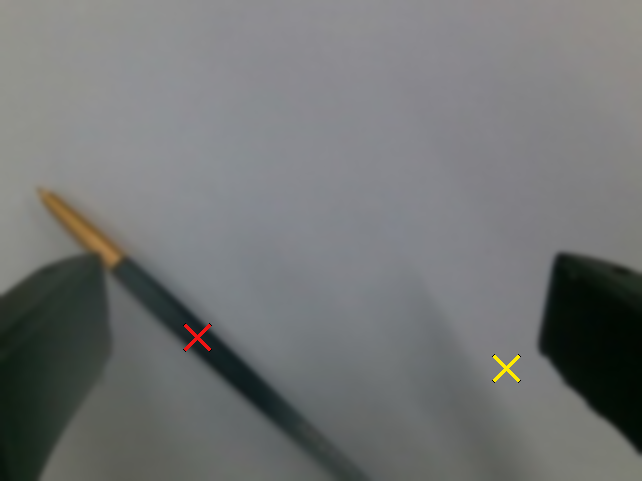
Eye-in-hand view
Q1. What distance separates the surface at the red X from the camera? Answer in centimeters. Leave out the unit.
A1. 12.8

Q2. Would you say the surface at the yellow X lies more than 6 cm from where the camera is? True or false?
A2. True

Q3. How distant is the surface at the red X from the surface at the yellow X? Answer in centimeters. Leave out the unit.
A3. 9.0

